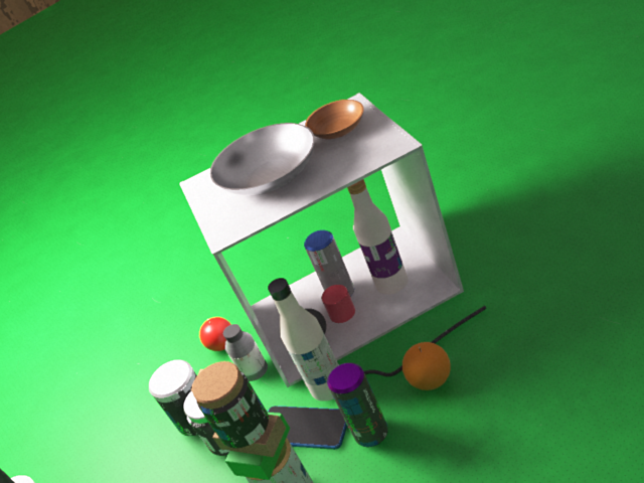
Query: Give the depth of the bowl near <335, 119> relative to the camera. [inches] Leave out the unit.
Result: 46.3
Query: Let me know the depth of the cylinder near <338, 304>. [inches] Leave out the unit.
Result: 48.3
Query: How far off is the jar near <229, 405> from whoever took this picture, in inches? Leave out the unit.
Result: 33.6
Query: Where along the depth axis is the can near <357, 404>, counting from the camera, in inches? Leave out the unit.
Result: 38.9
